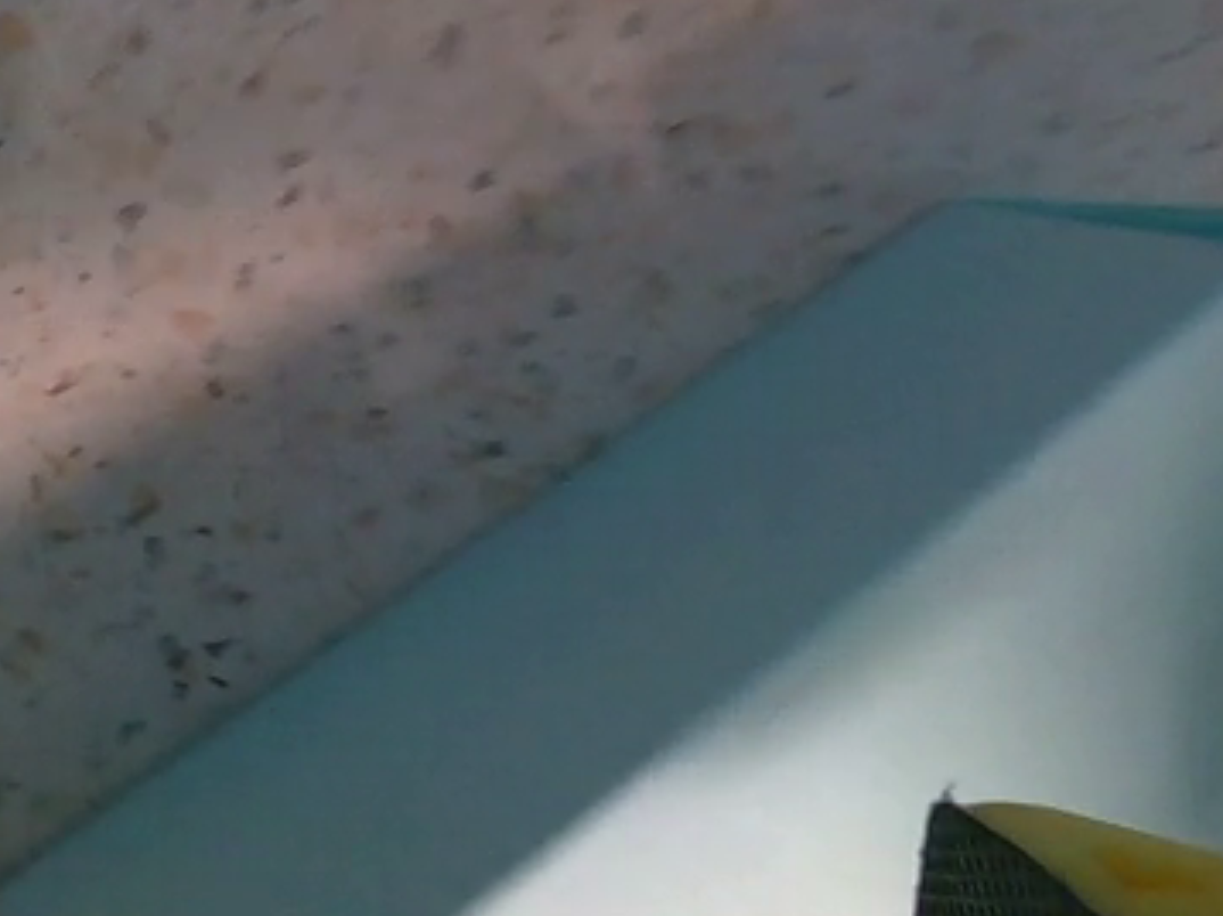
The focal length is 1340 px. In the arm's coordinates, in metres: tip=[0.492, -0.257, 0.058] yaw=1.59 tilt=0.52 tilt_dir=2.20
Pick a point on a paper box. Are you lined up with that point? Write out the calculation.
Paper box: pixel (527, 907)
Where the gripper would land: (339, 735)
Gap right in the picture ≈ 0.007 m
Gap up in the picture ≈ -0.006 m
Picture right, in the arm's axes = (cos(yaw), sin(yaw)) = (cos(1.59), sin(1.59)) = (-0.019, 1.000)
Picture up, in the arm's axes = (-sin(yaw), cos(yaw)) = (-1.000, -0.019)
Move = gap right × picture right + gap up × picture up = 0.007 × (-0.019, 1.000) + (-0.006) × (-1.000, -0.019) = (0.006, 0.007) m
Target = tip + move = (0.492, -0.257) + (0.006, 0.007) = (0.498, -0.250) m
Length of the move = √(0.006² + 0.007²) = 0.009 m
Lined up (within 0.02 m)? 0.009 < 0.02, so yes
